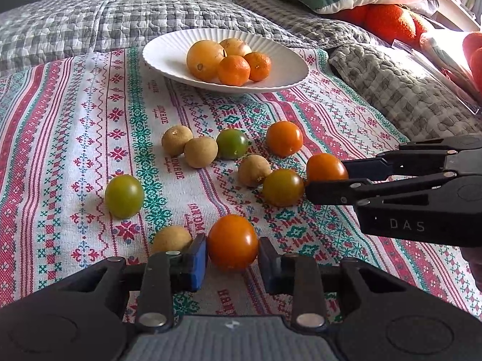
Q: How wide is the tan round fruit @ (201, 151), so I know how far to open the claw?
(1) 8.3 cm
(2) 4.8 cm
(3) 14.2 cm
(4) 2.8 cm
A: 4
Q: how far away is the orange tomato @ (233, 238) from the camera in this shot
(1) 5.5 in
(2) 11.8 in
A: 1
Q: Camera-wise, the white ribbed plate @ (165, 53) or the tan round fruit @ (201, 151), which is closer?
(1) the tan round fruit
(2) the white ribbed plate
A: 1
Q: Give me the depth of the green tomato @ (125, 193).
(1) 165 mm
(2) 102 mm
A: 1
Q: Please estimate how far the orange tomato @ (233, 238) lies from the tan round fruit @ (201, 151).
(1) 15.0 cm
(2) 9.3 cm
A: 2
